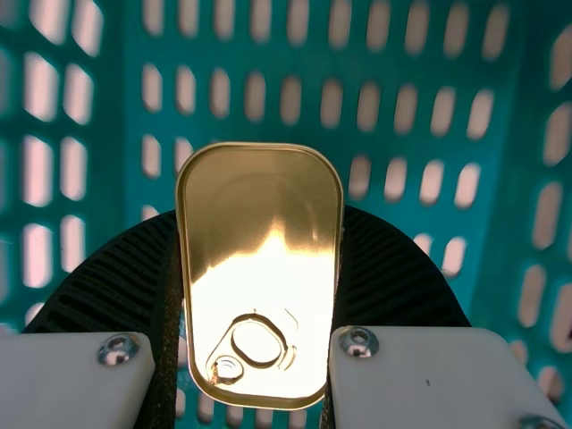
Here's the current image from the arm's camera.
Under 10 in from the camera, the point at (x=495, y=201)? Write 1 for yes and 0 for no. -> 1
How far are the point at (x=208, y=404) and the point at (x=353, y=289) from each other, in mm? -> Close to 171 mm.
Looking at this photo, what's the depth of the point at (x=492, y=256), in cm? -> 17.5 cm, roughly.
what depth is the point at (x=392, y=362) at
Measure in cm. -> Around 6.3 cm.
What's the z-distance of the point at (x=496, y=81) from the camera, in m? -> Maybe 0.167 m.
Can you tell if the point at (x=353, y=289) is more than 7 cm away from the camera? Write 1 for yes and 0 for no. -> 1
